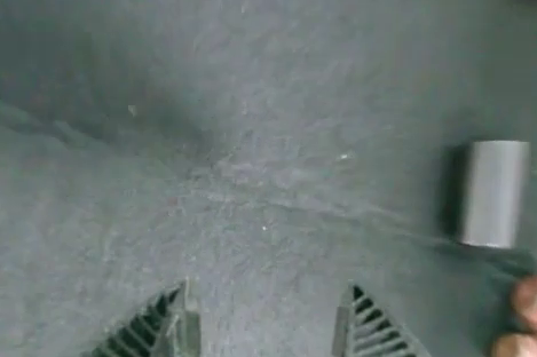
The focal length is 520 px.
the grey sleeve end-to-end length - 3.3 cm.
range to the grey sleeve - 16.0 cm.
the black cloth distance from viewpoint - 16.4 cm.
